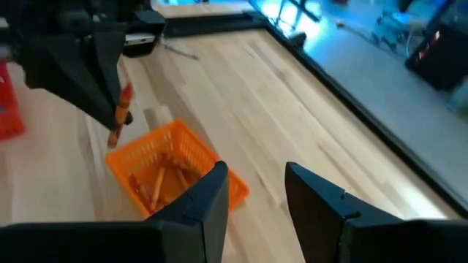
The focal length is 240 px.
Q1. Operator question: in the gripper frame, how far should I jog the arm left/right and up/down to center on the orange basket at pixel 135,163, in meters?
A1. Left by 0.15m and down by 0.10m

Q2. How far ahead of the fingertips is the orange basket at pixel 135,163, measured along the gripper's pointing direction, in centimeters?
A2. Approximately 20cm

